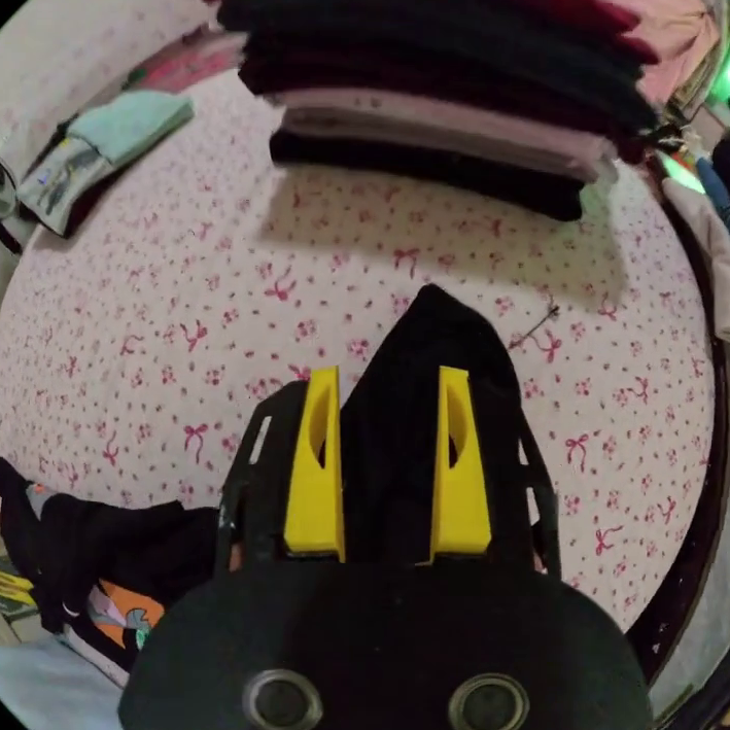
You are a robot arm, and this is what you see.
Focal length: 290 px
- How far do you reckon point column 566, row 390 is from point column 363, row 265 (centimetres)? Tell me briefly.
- About 19.2 cm.
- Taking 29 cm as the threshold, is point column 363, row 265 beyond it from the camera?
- Nope.
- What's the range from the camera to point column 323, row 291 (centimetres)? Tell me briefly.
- 22.6 cm, roughly.
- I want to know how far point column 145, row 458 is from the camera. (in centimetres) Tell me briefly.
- 19.7 cm from the camera.
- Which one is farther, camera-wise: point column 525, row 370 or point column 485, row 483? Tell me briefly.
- Probably point column 525, row 370.
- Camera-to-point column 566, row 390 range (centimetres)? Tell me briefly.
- Maybe 19.1 cm.
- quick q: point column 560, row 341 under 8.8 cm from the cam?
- Nope.
